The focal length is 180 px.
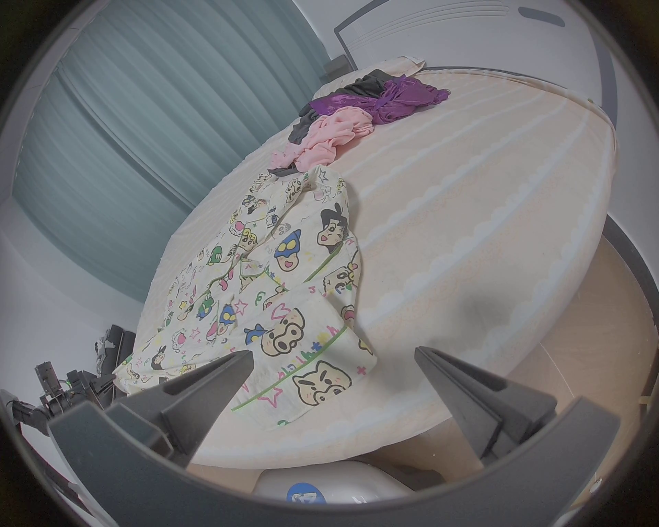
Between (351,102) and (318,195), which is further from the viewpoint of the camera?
(351,102)

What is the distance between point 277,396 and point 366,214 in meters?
0.224

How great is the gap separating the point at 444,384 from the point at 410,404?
63 mm

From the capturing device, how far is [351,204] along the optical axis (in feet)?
0.795

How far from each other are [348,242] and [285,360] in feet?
0.431

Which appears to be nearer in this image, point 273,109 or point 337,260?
point 337,260

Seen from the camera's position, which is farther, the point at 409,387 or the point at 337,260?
the point at 337,260

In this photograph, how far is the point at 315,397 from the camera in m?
0.126

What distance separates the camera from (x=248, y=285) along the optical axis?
0.252m

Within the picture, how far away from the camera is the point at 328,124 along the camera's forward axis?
32.2 centimetres

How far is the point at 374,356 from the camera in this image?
0.414ft

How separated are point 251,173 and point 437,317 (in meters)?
0.786

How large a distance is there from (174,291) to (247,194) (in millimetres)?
387

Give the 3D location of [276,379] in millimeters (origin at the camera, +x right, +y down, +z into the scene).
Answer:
(-47, 103, 138)

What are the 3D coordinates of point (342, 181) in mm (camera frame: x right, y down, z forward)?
(19, -116, 236)

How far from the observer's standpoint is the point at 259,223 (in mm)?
317

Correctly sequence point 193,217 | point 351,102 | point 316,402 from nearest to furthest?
1. point 316,402
2. point 351,102
3. point 193,217

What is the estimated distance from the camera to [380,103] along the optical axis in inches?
12.63

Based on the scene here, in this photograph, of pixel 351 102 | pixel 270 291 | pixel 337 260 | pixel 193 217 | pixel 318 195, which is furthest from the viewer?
pixel 193 217

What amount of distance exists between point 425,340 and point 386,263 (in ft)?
0.264

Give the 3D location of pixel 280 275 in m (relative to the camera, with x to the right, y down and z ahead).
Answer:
(-0.059, 0.014, 0.210)

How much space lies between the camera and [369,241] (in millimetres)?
196

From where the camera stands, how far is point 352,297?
0.156 m
